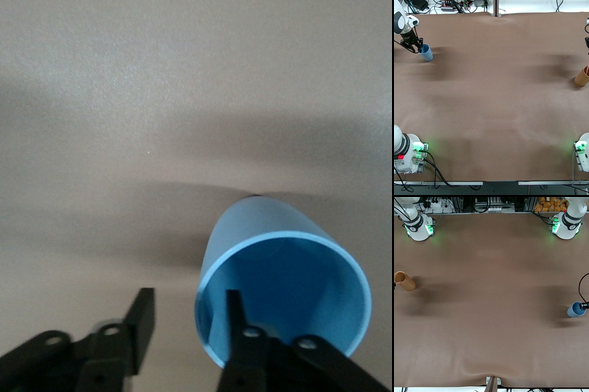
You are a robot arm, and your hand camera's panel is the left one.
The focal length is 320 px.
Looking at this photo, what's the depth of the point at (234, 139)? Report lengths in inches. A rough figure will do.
9 inches
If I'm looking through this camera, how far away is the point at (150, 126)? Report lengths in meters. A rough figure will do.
0.22 meters
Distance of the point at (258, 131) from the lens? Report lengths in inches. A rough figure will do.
9 inches
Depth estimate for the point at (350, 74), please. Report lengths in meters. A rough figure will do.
0.21 meters
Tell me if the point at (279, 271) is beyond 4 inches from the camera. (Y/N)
Y
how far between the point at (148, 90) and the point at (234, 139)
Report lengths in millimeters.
68 millimeters
